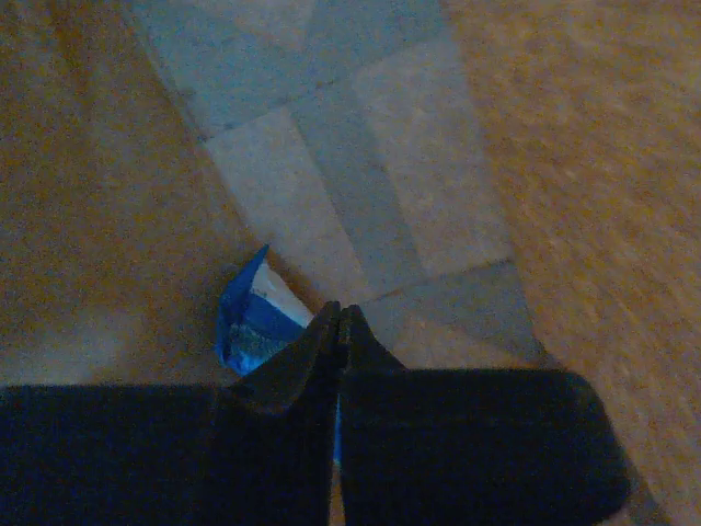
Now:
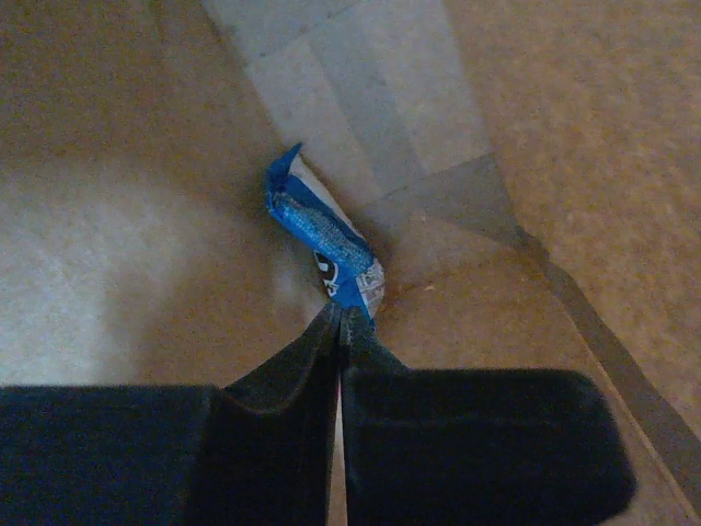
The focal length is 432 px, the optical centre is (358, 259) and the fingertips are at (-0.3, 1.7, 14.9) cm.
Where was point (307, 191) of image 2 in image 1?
[275, 314]
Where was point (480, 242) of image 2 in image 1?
[489, 354]
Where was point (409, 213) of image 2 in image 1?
[404, 318]
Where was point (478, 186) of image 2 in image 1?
[492, 294]
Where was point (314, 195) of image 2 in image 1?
[285, 316]
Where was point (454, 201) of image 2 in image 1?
[461, 308]
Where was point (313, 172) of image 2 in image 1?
[284, 279]
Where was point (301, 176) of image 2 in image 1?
[267, 295]
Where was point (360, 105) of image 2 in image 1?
[352, 192]
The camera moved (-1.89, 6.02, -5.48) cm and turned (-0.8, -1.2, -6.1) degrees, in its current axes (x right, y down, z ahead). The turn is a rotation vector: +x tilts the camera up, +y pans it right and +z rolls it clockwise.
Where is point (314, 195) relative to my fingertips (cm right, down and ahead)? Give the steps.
In image 1: (285, 316)
Lens distortion: small
Without the rotation = (285, 316) rotated by (0.8, 1.2, 6.1) degrees = (289, 302)
Disparity in y = 302 - 195 = 107 px
Pixels from centre = 302 - 259 = 43 px
Depth = (focal length * move down - pixels from centre * move ahead) / disparity = (432 * 6.02 - 43 * (-5.48)) / 107 = (2600.64 - (-235.64)) / 107 = 2836.28 / 107 = 26.5 cm
Right of the camera = (x - centre x) * depth / focal length = (314 - 358) * 26.5 / 432 = -2.7 cm
Down from the camera = (y - centre y) * depth / focal length = (195 - 259) * 26.5 / 432 = -3.9 cm
Offset = (right, down, depth) - fingertips = (-2.7, -3.9, 26.5) - (-0.3, 1.7, 14.9) = (-2.4, -5.6, 11.6) cm
Would closing now pinch that exact spot? no
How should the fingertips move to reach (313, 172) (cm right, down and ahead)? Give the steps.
In image 1: (284, 279)
Lens distortion: small
Without the rotation = (284, 279) rotated by (0.8, 1.2, 6.1) degrees = (292, 265)
Disparity in y = 265 - 172 = 93 px
Pixels from centre = 265 - 259 = 6 px
Depth = (focal length * move down - pixels from centre * move ahead) / disparity = (432 * 6.02 - 6 * (-5.48)) / 93 = (2600.64 - (-32.88)) / 93 = 2633.52 / 93 = 28.3 cm
Right of the camera = (x - centre x) * depth / focal length = (313 - 358) * 28.3 / 432 = -2.9 cm
Down from the camera = (y - centre y) * depth / focal length = (172 - 259) * 28.3 / 432 = -5.7 cm
Offset = (right, down, depth) - fingertips = (-2.9, -5.7, 28.3) - (-0.3, 1.7, 14.9) = (-2.6, -7.4, 13.4) cm
Would closing now pinch that exact spot? no
